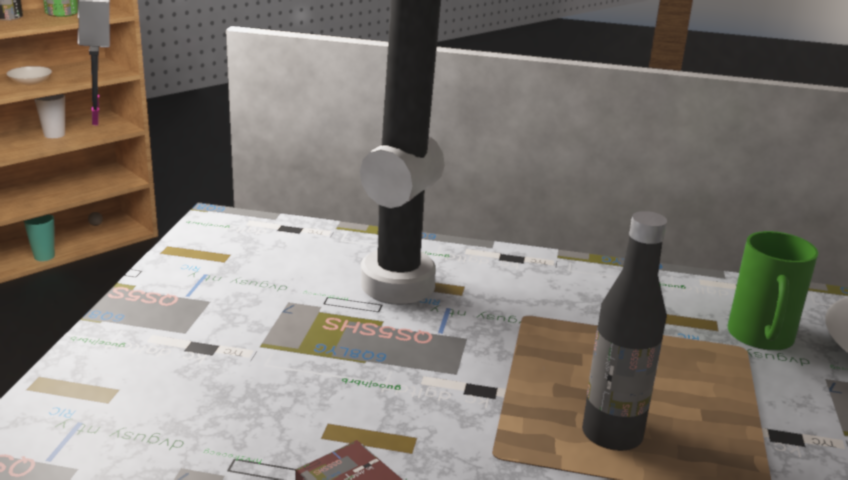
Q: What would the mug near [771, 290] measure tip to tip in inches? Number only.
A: 5.4
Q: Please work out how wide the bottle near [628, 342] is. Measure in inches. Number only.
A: 2.3
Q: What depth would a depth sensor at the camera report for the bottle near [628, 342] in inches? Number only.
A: 33.2
